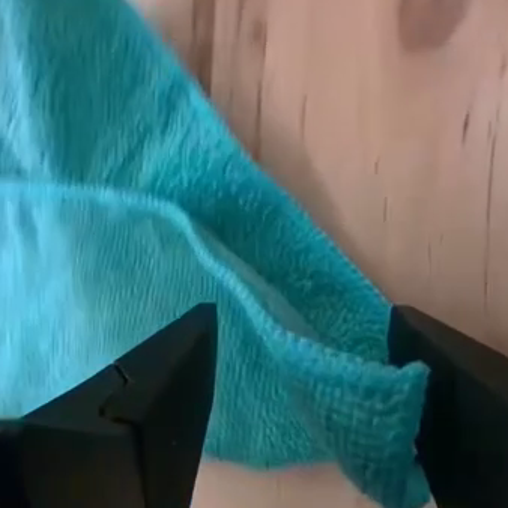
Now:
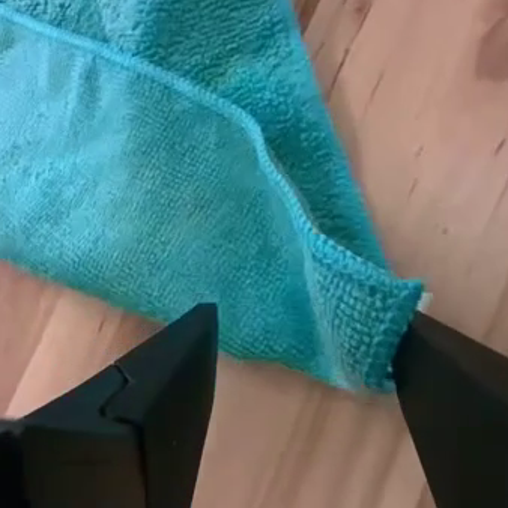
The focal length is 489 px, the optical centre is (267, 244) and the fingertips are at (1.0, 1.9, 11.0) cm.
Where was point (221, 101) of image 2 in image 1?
[144, 198]
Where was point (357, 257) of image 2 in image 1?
[340, 353]
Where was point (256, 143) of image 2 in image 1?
[188, 237]
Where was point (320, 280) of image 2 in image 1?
[301, 388]
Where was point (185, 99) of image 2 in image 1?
[112, 209]
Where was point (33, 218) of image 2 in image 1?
[19, 384]
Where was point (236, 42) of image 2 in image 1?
[142, 128]
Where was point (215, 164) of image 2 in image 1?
[167, 265]
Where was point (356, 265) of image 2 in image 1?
[342, 363]
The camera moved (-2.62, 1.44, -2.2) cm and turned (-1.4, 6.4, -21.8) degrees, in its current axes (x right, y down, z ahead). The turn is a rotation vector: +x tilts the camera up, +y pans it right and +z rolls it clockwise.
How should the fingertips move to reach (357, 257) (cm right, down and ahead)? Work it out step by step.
Match in image 1: (340, 353)
Lens distortion: small
Corrected for the turn = (340, 353) rotated by (1.4, -6.4, 21.8) degrees = (243, 349)
Parallax in x = 243 − 357 = -114 px
Pixels from centre = 243 − 267 = -24 px
Depth = (focal length × move right − pixels from centre × move ahead) ÷ parallax = (489 × (-2.62) − (-24) × (-2.2)) ÷ (-114) = (-1281.18 − 52.8) ÷ (-114) = -1333.98 ÷ (-114) = 11.7 cm
Right of the camera = (x − centre x) × depth ÷ focal length = (357 − 267) × 11.7 ÷ 489 = 2.2 cm
Down from the camera = (y − centre y) × depth ÷ focal length = (257 − 244) × 11.7 ÷ 489 = 0.3 cm
Offset = (right, down, depth) − fingertips = (2.2, 0.3, 11.7) − (1.0, 1.9, 11.0) = (1.2, -1.6, 0.7) cm
Would the fingertips close on that exact spot? maybe
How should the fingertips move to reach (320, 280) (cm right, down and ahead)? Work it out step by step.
Match in image 1: (301, 388)
Lens distortion: small
Corrected for the turn = (301, 388) rotated by (1.4, -6.4, 21.8) degrees = (194, 368)
Parallax in x = 194 − 320 = -126 px
Pixels from centre = 194 − 267 = -73 px
Depth = (focal length × move right − pixels from centre × move ahead) ÷ parallax = (489 × (-2.62) − (-73) × (-2.2)) ÷ (-126) = (-1281.18 − 160.6) ÷ (-126) = -1441.78 ÷ (-126) = 11.4 cm
Right of the camera = (x − centre x) × depth ÷ focal length = (320 − 267) × 11.4 ÷ 489 = 1.2 cm
Down from the camera = (y − centre y) × depth ÷ focal length = (280 − 244) × 11.4 ÷ 489 = 0.8 cm
Offset = (right, down, depth) − fingertips = (1.2, 0.8, 11.4) − (1.0, 1.9, 11.0) = (0.2, -1.1, 0.4) cm
Would the fingertips close on that exact spot? maybe
